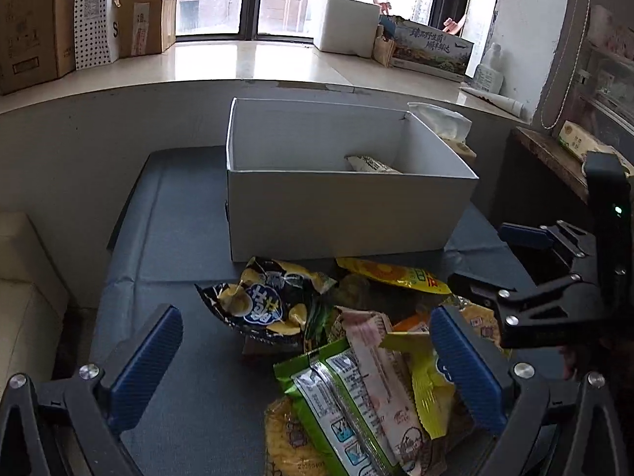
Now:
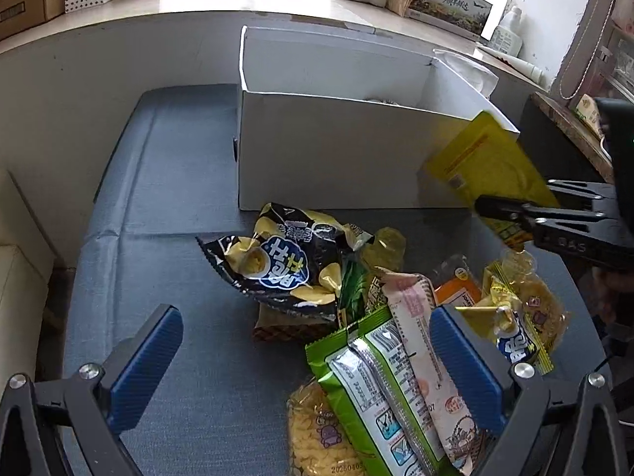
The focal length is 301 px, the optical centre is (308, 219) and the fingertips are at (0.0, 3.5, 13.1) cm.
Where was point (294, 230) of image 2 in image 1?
[272, 278]
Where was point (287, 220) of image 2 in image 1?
[267, 271]
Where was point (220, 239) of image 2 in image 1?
[214, 286]
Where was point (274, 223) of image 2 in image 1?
[256, 273]
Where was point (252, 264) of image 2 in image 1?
[238, 305]
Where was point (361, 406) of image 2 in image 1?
[318, 413]
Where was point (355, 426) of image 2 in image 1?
[314, 430]
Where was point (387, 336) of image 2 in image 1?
[344, 361]
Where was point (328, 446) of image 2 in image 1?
[296, 447]
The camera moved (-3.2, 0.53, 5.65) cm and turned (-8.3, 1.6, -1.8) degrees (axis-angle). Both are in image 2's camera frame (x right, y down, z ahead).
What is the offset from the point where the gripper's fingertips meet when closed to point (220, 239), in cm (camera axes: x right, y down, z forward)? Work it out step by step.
In image 1: (214, 286)
Lens distortion: too large to triangulate
Depth ~ 20.4 cm
Right of the camera ~ -6.2 cm
Down from the camera ~ 1.4 cm
Offset = (right, down, depth) - fingertips = (-6.2, 1.4, 20.4) - (0.0, 3.5, 13.1) = (-6.2, -2.1, 7.3) cm
Between the fingers? no
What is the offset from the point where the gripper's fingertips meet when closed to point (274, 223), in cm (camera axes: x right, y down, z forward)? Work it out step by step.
In image 1: (256, 273)
Lens distortion: small
With the camera's turn undone = (256, 273) rotated by (8.3, -1.6, 1.8) degrees = (247, 227)
Parallax in x = 247 - 274 = -27 px
Pixels from centre = 247 - 308 = -61 px
Depth = (focal length * move right - pixels from centre * move ahead) / parallax = (301 * (-3.2) - (-61) * 5.65) / (-27) = (-963.2 - (-344.65)) / (-27) = -618.55 / (-27) = 22.9 cm
Right of the camera = (x - centre x) * depth / focal length = (274 - 308) * 22.9 / 301 = -2.6 cm
Down from the camera = (y - centre y) * depth / focal length = (223 - 219) * 22.9 / 301 = 0.3 cm
Offset = (right, down, depth) - fingertips = (-2.6, 0.3, 22.9) - (0.0, 3.5, 13.1) = (-2.6, -3.2, 9.8) cm
Between the fingers? no
